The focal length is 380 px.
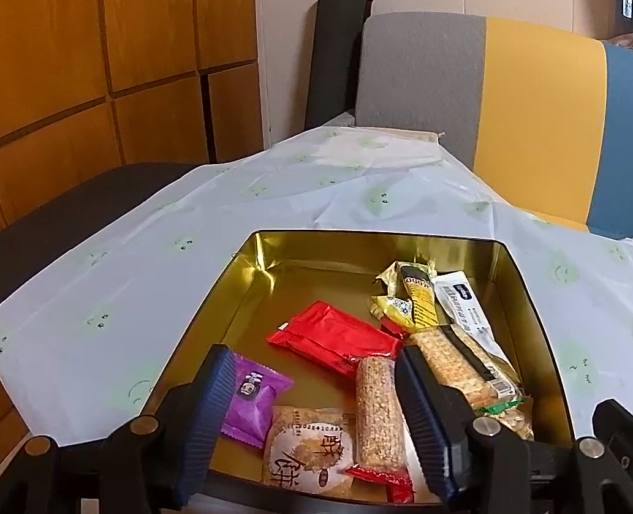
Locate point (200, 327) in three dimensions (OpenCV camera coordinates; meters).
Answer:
(-0.094, 0.058, 0.292)

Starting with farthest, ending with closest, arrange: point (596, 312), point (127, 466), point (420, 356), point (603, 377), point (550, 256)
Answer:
point (550, 256) > point (596, 312) > point (603, 377) > point (420, 356) > point (127, 466)

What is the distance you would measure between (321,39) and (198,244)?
975mm

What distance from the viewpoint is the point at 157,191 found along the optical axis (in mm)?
649

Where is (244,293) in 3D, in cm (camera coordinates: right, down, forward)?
(-7.5, 3.8, 38.5)

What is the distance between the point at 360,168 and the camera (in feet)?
2.23

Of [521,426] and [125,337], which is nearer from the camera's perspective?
[521,426]

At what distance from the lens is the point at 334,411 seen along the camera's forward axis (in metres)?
0.25

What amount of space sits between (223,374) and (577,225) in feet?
3.61

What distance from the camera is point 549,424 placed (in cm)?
20.2

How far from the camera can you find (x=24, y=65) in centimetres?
53.9

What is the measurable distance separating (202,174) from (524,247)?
1.897ft

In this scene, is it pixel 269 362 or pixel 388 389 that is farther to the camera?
pixel 269 362

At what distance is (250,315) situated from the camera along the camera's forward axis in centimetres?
36.2

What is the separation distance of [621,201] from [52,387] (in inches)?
50.13

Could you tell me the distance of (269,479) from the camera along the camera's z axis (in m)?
0.19

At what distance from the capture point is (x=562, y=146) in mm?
845

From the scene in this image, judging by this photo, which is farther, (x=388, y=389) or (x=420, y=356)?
(x=388, y=389)

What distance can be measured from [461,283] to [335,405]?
7.47 inches

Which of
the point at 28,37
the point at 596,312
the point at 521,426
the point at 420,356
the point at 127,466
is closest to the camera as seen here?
the point at 127,466

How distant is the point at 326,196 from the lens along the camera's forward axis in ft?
1.85

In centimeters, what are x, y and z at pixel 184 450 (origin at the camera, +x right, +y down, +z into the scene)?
(-2.8, 4.2, 6.9)

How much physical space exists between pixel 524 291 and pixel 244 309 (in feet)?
0.87
